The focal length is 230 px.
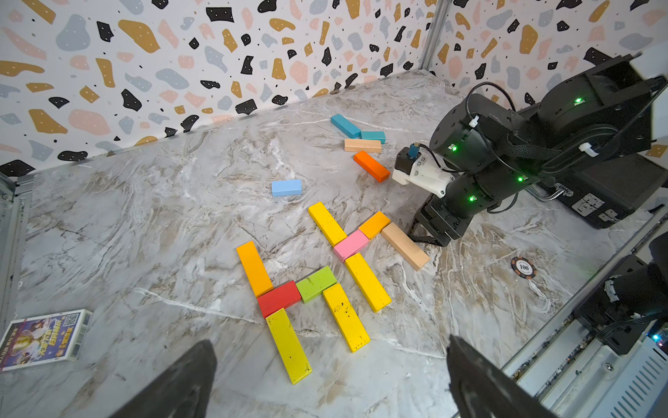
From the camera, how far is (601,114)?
206 mm

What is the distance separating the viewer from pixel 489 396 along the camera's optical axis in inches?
2.67

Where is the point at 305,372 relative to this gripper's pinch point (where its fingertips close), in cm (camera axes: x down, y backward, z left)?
(13.8, -21.0, 3.3)

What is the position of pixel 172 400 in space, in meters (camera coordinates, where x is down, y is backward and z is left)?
(0.051, -0.070, 0.048)

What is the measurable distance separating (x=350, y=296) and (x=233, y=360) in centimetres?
18.4

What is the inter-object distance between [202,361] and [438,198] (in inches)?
13.90

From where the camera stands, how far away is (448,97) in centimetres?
73.1

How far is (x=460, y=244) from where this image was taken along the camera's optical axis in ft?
1.427

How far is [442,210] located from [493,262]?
0.166 m

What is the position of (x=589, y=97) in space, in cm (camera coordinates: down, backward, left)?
(-10.4, -21.7, -24.0)

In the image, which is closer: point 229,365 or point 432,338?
point 229,365

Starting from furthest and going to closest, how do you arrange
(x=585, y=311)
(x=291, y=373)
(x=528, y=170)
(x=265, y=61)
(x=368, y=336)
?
(x=265, y=61)
(x=585, y=311)
(x=368, y=336)
(x=291, y=373)
(x=528, y=170)

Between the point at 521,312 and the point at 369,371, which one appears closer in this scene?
the point at 369,371

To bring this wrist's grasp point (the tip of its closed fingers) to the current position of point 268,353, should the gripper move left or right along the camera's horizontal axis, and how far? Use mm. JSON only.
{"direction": "left", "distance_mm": 86}

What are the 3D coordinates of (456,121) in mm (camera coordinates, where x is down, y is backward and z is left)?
(-102, -267, -144)

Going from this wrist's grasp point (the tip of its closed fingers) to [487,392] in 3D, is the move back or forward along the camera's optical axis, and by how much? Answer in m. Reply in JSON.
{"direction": "back", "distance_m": 0.027}

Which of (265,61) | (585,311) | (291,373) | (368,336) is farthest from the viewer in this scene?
(265,61)

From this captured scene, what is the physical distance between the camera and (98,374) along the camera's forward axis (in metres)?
0.301

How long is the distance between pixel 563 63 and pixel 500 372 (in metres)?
0.822

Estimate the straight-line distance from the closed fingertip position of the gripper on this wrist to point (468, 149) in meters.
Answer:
0.259

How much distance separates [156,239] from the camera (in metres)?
0.411

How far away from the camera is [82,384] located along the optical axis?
0.295 meters

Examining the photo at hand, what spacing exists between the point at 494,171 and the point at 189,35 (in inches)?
23.81

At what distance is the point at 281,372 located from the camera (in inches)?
12.24

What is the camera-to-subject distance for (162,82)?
0.508 meters

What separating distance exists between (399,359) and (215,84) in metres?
0.653
